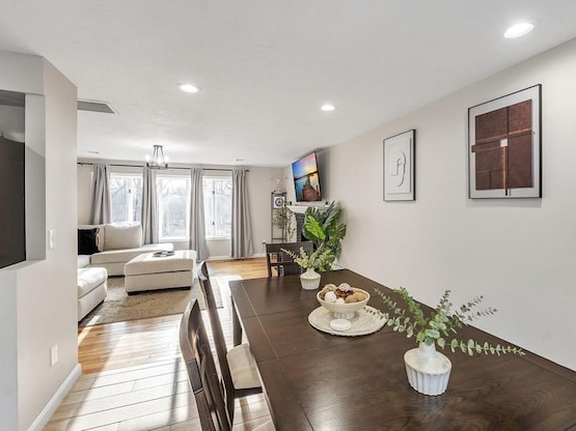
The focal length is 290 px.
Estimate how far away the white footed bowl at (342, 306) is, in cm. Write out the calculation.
Opposite edges: (316, 294), (368, 301)
Physical size ≈ 26.1 cm
Size in pixels = sqrt((368 - 316)^2 + (301 - 294)^2) = 52 px
Distance = focal length * physical size / size in pixels = 290 * 26.1 / 52 = 145.6 cm
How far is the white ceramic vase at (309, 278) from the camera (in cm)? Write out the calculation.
Opposite edges: (310, 268), (310, 290)
Physical size ≈ 15.7 cm
Size in pixels = 290 - 268 = 22 px
Distance = focal length * physical size / size in pixels = 290 * 15.7 / 22 = 207.0 cm
